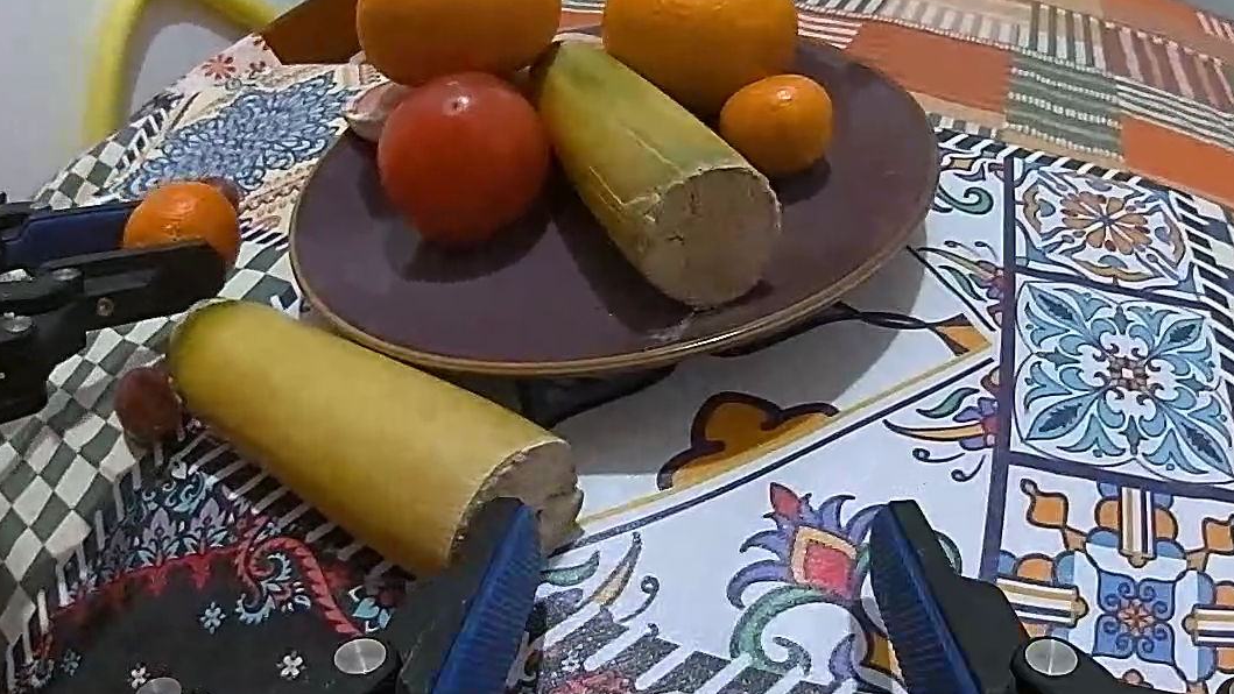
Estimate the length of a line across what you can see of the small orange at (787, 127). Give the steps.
True size ≈ 3.0 cm
Endpoints: (745, 85), (819, 159)
Apparent size = √((819 − 745)² + (159 − 85)²) = 105 px
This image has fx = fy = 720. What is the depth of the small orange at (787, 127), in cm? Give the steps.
Distance = focal length × true size / apparent size = 720 × 3.0 / 105 = 20.6 cm
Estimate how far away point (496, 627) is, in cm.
8.8
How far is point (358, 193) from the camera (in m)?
0.210
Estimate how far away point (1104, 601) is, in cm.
12.4
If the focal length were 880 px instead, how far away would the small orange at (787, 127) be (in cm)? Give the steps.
Distance = focal length × true size / apparent size = 880 × 3.0 / 105 = 25.1 cm
